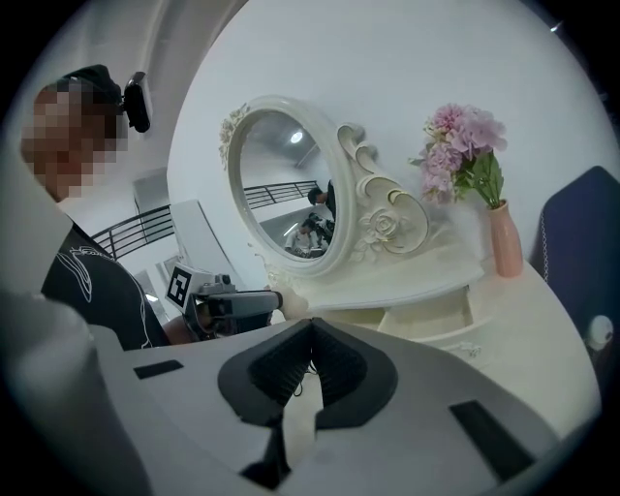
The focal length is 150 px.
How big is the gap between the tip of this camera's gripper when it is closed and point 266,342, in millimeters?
42

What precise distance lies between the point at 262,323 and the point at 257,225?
537 millimetres

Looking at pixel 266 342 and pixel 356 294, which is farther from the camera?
pixel 356 294

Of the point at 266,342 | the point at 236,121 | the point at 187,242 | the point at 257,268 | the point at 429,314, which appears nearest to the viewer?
the point at 266,342

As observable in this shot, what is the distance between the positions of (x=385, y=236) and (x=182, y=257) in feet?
7.434

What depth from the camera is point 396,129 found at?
0.230 metres

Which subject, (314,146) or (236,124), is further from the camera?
(236,124)

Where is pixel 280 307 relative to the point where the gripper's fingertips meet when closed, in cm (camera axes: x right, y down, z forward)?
(-3.5, 3.1, 8.6)

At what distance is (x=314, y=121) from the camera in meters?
0.283

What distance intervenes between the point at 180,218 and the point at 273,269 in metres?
0.997

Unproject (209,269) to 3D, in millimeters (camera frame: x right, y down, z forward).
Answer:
(-763, 171, 975)

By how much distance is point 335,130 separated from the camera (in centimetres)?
27.0

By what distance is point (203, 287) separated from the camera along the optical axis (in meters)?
0.190

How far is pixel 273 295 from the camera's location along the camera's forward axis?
190 mm

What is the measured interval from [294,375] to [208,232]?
4.306 feet

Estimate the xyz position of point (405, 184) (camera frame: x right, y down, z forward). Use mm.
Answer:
(202, -134, 268)

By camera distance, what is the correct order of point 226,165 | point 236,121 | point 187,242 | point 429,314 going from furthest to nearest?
point 187,242, point 226,165, point 236,121, point 429,314

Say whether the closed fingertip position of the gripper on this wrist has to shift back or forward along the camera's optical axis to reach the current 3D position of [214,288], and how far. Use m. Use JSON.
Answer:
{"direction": "forward", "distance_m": 0.097}

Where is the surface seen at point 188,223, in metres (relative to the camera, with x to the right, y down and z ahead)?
(-0.994, -0.194, 0.982)

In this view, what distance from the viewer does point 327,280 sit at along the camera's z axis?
47.4 centimetres

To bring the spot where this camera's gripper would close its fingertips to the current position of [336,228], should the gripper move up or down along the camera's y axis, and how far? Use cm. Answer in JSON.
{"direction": "up", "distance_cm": 10.2}

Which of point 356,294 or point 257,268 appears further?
point 257,268

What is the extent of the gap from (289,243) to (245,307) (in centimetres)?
41.9

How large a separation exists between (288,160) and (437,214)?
1.453 feet

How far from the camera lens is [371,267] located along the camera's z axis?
0.362 meters

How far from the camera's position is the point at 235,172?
0.585 m

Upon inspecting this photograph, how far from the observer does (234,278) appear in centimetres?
107.5
